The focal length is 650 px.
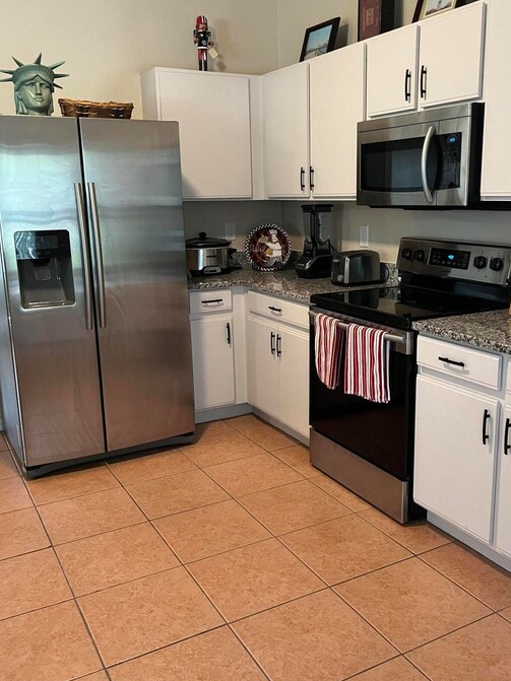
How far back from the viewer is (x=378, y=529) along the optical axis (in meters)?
2.75

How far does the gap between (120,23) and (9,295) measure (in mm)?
1939

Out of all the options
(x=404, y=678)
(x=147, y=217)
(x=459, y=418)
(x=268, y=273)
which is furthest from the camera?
(x=268, y=273)

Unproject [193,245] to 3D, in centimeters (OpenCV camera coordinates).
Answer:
(-37, -58, 394)

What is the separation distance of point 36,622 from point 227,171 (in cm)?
277

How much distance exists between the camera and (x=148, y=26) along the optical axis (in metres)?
4.06

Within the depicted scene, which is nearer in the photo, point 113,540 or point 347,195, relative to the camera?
point 113,540

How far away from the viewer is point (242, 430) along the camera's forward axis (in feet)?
13.1

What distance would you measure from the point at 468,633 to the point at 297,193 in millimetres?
2567

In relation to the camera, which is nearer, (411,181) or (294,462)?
(411,181)

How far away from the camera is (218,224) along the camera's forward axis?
4.44 meters

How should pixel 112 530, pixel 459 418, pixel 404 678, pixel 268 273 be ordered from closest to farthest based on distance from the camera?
pixel 404 678 → pixel 459 418 → pixel 112 530 → pixel 268 273

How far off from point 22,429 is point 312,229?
194 centimetres

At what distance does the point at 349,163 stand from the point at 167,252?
1.07m

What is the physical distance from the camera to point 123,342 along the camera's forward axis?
3472 millimetres

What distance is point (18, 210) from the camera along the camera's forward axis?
10.2 ft

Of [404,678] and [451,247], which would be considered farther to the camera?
[451,247]

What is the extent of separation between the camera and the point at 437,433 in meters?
2.51

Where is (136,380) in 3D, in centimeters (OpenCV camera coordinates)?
(-64, 21, 355)

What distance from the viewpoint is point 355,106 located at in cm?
325

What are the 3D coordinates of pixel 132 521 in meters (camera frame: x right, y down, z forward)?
(-0.55, 0.81, 2.93)

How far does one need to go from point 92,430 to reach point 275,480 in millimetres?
1011

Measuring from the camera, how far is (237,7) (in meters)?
4.31
